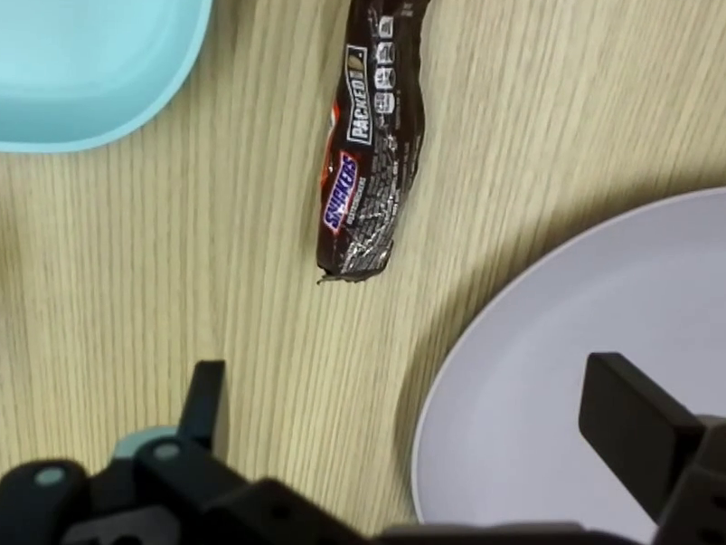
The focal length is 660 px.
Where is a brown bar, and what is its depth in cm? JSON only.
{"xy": [380, 144], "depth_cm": 25.0}
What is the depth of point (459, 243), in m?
0.30
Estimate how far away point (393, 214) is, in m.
0.26
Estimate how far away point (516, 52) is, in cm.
26.3
